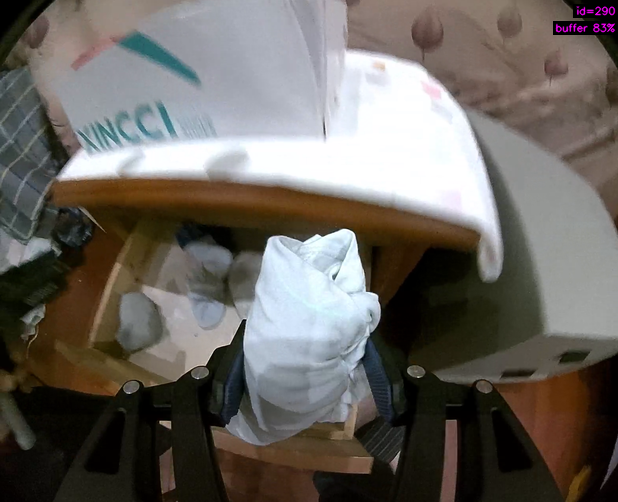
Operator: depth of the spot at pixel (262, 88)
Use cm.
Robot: 13.4 centimeters
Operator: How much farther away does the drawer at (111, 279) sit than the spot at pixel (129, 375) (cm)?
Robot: 7.4 centimeters
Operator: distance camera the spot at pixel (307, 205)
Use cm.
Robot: 14.9 centimeters
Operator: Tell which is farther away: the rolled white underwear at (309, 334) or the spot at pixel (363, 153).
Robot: the spot at pixel (363, 153)
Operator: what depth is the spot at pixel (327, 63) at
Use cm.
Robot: 12.0 centimeters
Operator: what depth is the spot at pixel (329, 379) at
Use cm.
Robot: 8.7 centimeters
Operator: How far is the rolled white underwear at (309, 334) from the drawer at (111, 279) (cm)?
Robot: 35.8 centimeters
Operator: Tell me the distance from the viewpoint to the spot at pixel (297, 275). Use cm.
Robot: 9.3 centimeters
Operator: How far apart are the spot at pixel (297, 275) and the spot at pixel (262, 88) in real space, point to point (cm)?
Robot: 12.7 centimeters
